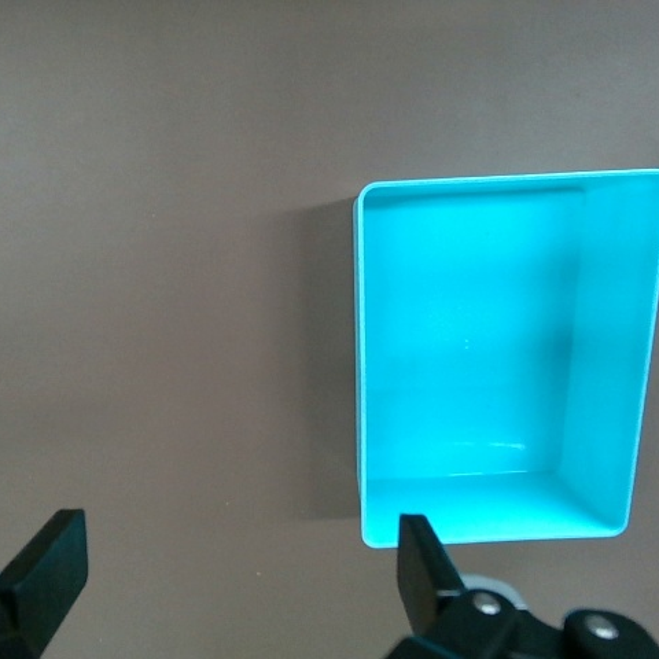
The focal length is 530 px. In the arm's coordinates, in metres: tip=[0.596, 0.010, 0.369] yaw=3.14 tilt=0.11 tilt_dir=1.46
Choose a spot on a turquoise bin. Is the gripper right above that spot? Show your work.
Turquoise bin: pixel (508, 288)
Spot straight below the gripper: (271, 308)
Gap right in the picture ≈ 0.235 m
Gap up in the picture ≈ 0.016 m
Picture right, in the arm's axes = (cos(yaw), sin(yaw)) = (cos(3.14), sin(3.14)) = (-1.000, 0.002)
Picture up, in the arm's axes = (-sin(yaw), cos(yaw)) = (-0.002, -1.000)
Move = gap right · picture right + gap up · picture up = 0.235 · (-1.000, 0.002) + 0.016 · (-0.002, -1.000) = (-0.235, -0.016) m
Goal = tip + move = (0.596, 0.010) + (-0.235, -0.016) = (0.361, -0.006) m
Distance to move = √((-0.235)² + (-0.016)²) = 0.236 m
Lined up (within 0.02 m)? 0.236 ≥ 0.02, so no
